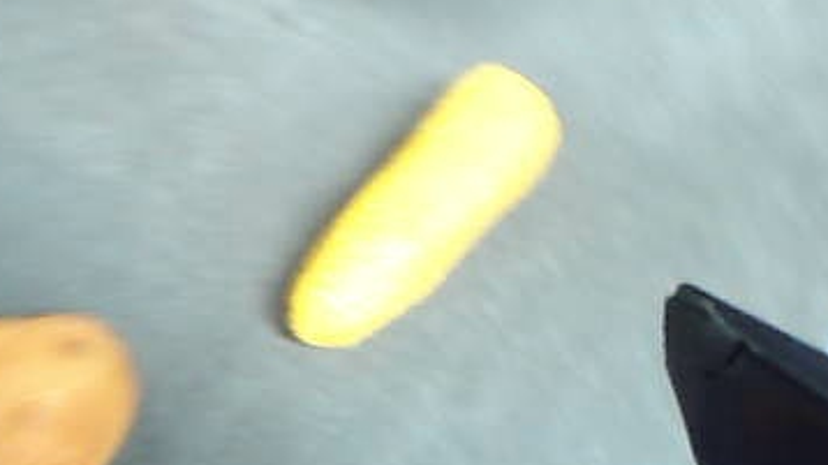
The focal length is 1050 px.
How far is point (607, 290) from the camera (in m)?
0.40
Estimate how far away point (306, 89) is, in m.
0.44
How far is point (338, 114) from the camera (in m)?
0.43
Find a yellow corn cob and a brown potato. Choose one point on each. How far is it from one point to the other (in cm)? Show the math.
Yellow corn cob: at (475, 156), depth ≈ 38.3 cm
Brown potato: at (45, 401), depth ≈ 30.5 cm
Difference in the image plane ≈ 15.3 cm
Depth difference = 38.3 - 30.5 = 7.8 cm
Distance = sqrt(difference in the image plane^2 + depth difference^2) = sqrt(15.3^2 + 7.8^2) = 17.2 cm
